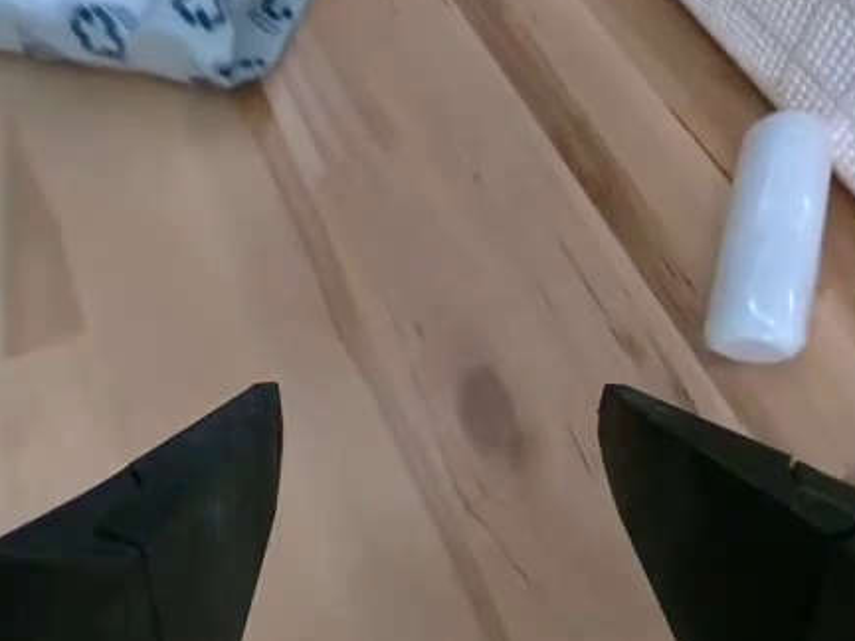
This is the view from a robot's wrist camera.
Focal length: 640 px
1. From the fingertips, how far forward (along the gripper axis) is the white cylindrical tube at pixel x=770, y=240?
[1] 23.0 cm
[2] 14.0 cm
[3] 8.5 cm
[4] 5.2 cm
[3] 8.5 cm
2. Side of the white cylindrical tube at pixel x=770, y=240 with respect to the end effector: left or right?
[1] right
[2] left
[1] right
